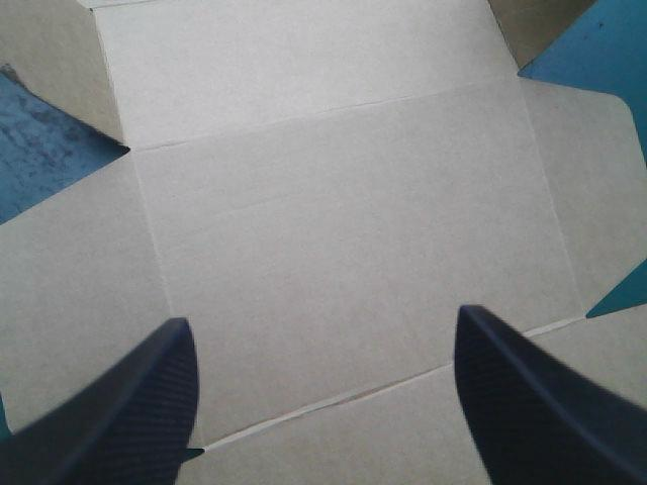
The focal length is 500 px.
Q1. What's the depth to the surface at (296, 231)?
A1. Maybe 0.327 meters.

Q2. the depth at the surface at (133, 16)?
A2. 0.325 meters.

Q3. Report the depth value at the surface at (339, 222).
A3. Close to 0.334 meters.

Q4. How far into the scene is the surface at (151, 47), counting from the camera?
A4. About 0.324 meters from the camera.

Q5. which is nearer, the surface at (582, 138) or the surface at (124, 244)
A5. The nearer one is the surface at (124, 244).

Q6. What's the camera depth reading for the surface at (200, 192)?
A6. That's 0.317 meters.

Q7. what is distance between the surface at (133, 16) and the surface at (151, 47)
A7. Approximately 0.023 meters.

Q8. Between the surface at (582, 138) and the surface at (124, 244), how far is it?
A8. Close to 0.336 meters.

